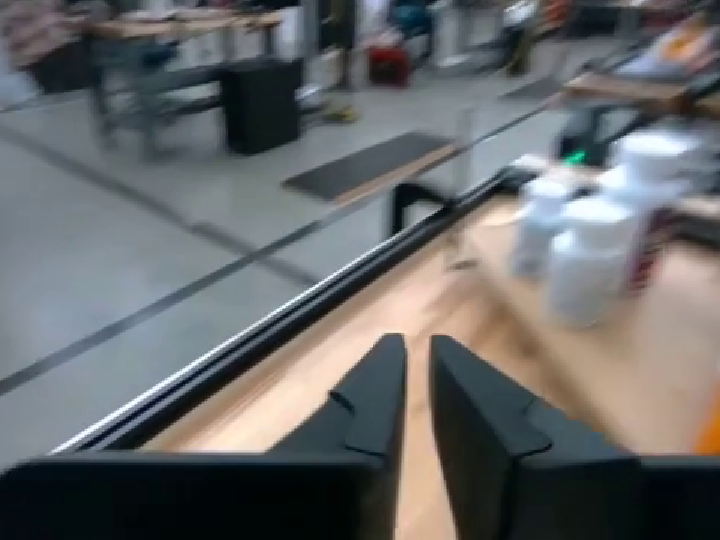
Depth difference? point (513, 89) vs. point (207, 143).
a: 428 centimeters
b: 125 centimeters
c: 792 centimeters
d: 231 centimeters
b: 125 centimeters
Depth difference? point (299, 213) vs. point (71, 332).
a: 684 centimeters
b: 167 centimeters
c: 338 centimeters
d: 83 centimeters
d: 83 centimeters
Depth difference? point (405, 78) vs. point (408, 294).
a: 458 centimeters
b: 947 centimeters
a: 458 centimeters
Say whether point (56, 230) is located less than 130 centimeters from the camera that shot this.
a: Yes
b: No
b: No
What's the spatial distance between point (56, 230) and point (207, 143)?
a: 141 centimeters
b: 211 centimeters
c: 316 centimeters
a: 141 centimeters
